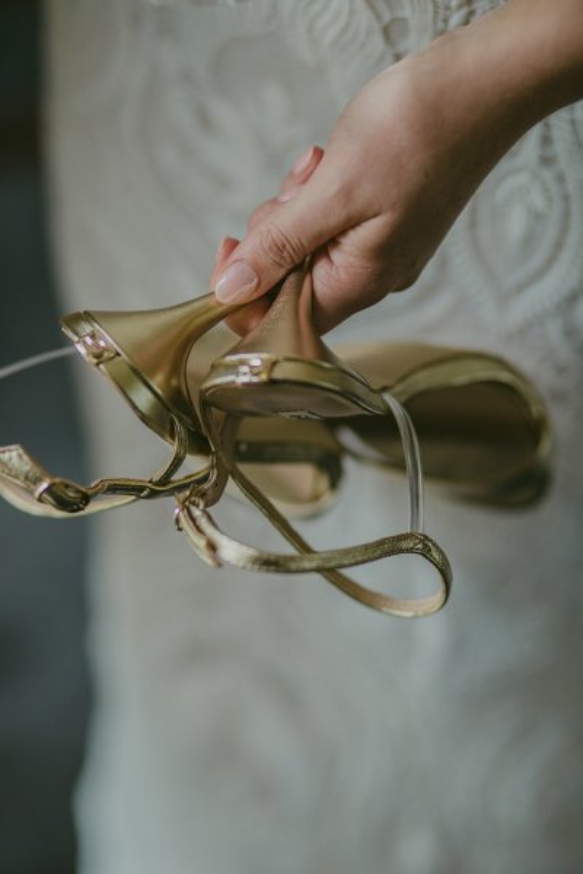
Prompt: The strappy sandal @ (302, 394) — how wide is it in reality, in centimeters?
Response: 8.5 cm

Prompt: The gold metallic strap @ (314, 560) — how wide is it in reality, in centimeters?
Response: 0.8 cm

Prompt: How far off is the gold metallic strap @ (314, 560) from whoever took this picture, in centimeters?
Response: 51.2 cm

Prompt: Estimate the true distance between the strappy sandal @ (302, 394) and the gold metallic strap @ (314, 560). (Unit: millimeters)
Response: 58 mm

